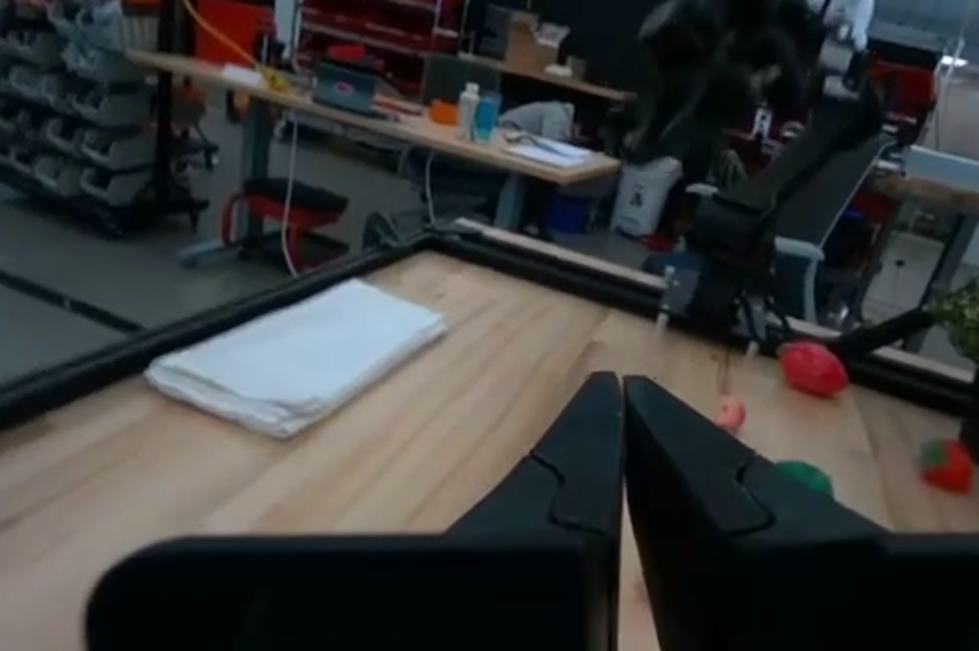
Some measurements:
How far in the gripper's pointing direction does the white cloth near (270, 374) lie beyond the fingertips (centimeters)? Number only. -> 31.4
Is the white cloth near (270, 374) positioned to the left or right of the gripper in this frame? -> left
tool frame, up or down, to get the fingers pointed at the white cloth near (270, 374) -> down
